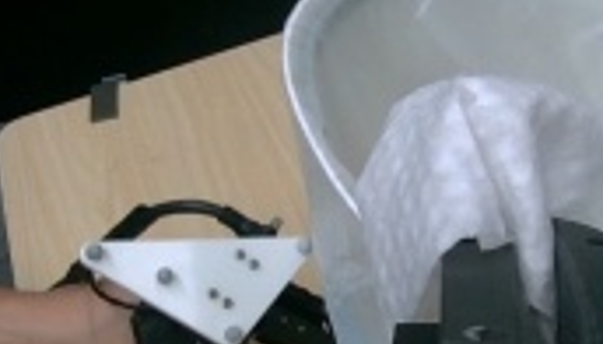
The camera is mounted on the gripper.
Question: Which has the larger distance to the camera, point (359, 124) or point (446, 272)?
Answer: My answer is point (359, 124).

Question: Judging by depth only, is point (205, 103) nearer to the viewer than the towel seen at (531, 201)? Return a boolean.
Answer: false

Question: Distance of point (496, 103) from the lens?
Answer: Roughly 0.111 m.

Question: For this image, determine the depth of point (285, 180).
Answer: Estimated at 0.557 m.

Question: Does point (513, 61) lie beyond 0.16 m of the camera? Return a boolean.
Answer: true

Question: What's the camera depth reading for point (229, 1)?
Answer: It's 1.430 m away.

